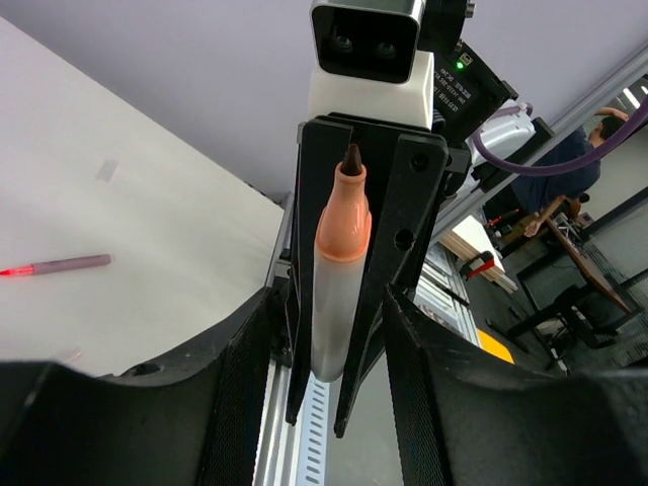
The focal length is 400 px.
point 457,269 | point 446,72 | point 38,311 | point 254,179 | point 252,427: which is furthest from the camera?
point 457,269

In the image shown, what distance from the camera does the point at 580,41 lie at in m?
0.639

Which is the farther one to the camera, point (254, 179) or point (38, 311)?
point (254, 179)

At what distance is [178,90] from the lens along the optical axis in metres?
0.710

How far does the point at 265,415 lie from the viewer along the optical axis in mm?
458

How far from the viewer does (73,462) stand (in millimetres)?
40

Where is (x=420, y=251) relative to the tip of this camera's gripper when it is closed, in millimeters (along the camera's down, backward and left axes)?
(-15, -47, -46)

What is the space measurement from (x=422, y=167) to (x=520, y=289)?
4676 millimetres

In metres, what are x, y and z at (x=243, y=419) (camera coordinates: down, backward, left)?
(0.043, -0.097, 0.021)

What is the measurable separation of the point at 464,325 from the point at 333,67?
0.905 meters

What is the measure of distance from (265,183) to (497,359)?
768mm

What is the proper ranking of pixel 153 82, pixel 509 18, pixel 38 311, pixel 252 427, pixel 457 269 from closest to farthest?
pixel 252 427
pixel 38 311
pixel 509 18
pixel 153 82
pixel 457 269

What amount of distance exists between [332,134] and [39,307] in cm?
36.2

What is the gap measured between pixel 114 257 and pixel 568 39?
749 mm

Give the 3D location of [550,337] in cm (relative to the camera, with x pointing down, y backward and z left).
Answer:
(96.1, -407.1, -227.8)

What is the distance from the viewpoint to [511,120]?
42.6 cm

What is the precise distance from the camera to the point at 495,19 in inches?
24.64

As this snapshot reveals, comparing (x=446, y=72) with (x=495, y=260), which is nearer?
(x=446, y=72)

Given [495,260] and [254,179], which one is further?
[495,260]

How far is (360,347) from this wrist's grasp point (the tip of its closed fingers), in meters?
0.029

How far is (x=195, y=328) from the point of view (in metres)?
0.474

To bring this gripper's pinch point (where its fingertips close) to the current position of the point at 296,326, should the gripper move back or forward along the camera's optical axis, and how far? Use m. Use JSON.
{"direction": "forward", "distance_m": 0.057}

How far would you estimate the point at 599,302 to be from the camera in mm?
3711

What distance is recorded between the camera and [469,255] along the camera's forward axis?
1180mm

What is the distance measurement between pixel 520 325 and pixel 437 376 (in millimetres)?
3928

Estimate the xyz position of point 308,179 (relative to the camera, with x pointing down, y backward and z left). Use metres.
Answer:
(-0.027, -0.166, 0.009)

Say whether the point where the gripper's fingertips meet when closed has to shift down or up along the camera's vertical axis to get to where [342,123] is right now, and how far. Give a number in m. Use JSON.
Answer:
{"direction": "up", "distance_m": 0.070}
